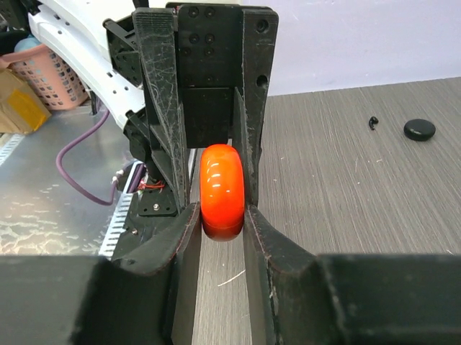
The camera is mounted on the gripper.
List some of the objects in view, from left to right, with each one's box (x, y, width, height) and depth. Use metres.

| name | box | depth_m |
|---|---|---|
| brown cardboard box | [0, 69, 50, 65] | 0.693 |
| pink plastic basket | [0, 45, 88, 65] | 0.707 |
| small black plastic part | [369, 116, 10, 14] | 0.550 |
| black round object | [404, 119, 32, 23] | 0.499 |

